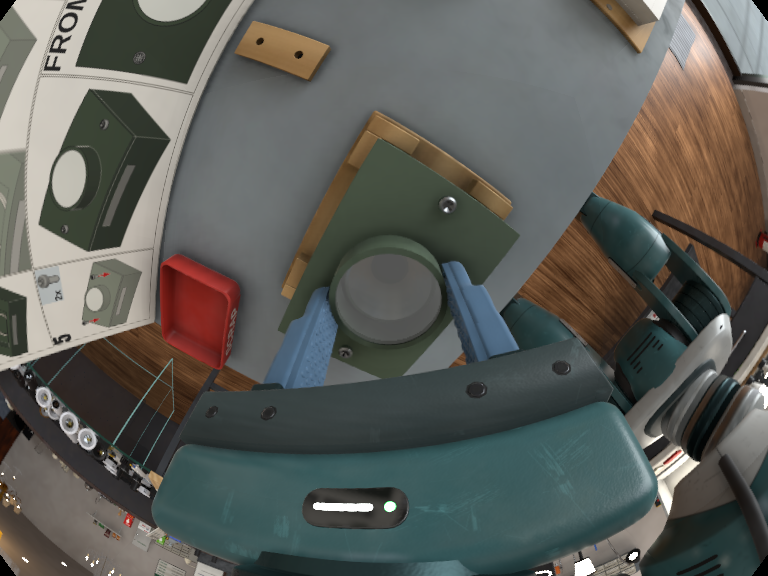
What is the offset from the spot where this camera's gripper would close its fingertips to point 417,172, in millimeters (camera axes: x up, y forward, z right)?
(57, -27, 13)

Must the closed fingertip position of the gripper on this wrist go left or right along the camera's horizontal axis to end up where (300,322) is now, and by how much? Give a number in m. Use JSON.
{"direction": "left", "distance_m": 0.040}

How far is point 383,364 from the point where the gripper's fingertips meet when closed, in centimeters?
5.9

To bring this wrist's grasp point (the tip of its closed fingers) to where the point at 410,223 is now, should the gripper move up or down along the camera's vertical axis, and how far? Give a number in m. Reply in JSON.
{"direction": "up", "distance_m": 0.034}

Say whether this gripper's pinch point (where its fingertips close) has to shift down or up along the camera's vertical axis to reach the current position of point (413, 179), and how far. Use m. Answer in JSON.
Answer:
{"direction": "up", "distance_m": 0.053}

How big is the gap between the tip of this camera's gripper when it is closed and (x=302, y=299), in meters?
0.051

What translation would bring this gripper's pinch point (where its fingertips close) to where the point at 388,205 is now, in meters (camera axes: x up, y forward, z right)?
(0.042, -0.018, 0.000)

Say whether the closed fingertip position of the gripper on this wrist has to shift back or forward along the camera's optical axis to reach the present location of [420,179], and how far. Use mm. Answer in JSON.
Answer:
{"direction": "back", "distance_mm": 25}

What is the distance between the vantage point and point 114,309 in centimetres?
20.0

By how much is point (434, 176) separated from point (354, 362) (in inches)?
4.96

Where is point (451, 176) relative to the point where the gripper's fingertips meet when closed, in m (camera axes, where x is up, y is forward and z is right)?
(0.082, 0.036, 0.046)

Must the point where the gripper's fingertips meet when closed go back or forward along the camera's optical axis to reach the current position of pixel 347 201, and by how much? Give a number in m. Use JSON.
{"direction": "back", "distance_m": 0.019}

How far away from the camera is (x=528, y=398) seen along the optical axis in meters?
0.050

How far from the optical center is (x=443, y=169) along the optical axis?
0.186 metres

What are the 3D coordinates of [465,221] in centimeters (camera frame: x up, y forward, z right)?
(3.4, 13.7, 4.2)

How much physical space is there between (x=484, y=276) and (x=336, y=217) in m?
0.087

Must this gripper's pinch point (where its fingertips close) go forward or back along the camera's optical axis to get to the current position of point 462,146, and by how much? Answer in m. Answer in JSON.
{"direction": "forward", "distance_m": 0.030}

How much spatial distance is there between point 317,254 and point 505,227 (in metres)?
0.101

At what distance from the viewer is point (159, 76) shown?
0.114 metres

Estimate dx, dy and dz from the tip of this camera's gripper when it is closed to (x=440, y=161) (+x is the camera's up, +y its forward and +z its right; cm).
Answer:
(9.1, 3.1, 3.8)
